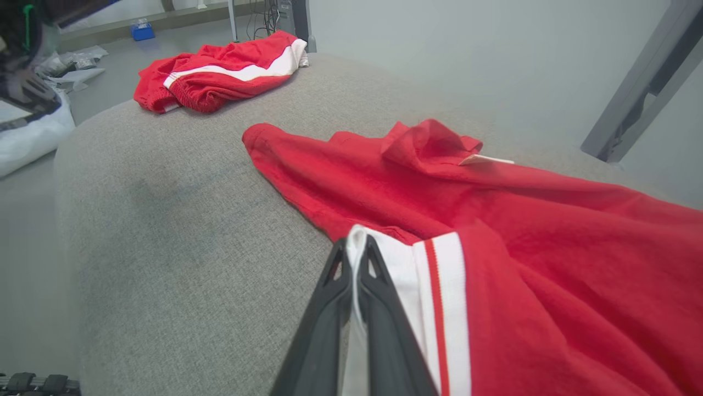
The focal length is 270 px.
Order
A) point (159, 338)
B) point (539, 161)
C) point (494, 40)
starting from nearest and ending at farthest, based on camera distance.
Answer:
point (159, 338), point (539, 161), point (494, 40)

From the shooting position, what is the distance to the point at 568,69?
1.521 feet

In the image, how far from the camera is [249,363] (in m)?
0.145

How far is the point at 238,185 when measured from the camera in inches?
9.10

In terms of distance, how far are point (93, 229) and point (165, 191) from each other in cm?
6.6

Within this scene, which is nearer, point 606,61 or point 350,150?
point 350,150

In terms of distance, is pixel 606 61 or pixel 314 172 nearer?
pixel 314 172

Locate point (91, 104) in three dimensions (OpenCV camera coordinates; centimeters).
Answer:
(-112.5, -49.7, 113.3)

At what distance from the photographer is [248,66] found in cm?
36.9

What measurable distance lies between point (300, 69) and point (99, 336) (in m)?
0.413

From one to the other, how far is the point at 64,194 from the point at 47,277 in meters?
0.553

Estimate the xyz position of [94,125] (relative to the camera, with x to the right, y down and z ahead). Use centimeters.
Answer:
(-33.9, -12.4, 34.7)

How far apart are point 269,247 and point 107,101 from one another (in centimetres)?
149.6

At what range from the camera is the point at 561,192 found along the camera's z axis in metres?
0.174

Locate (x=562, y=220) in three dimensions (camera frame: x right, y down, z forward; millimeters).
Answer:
(120, 1, 151)

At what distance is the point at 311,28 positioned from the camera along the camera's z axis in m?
0.961

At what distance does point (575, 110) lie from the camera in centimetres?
48.2

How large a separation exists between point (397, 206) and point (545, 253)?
0.292 feet

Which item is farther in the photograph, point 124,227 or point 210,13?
point 210,13

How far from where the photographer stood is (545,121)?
531 mm

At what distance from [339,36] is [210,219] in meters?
0.894

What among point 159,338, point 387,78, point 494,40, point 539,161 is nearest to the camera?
point 159,338

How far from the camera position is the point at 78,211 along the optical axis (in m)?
0.244
